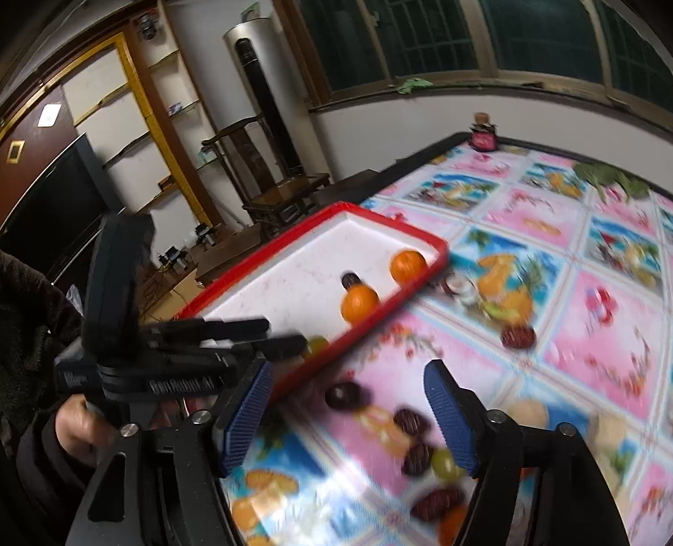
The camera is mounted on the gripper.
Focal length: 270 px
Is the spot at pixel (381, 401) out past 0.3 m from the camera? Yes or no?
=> no
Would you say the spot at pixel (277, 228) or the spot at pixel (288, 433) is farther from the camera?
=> the spot at pixel (277, 228)
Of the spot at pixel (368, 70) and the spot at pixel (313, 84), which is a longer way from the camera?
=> the spot at pixel (313, 84)
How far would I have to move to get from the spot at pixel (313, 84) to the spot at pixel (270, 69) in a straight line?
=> about 0.36 m
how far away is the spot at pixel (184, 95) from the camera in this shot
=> about 1.39 m
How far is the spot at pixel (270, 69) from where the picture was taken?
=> about 1.44 m
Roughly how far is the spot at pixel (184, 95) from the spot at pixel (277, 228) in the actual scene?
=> about 1.29 m
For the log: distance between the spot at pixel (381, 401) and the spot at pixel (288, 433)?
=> about 0.08 m
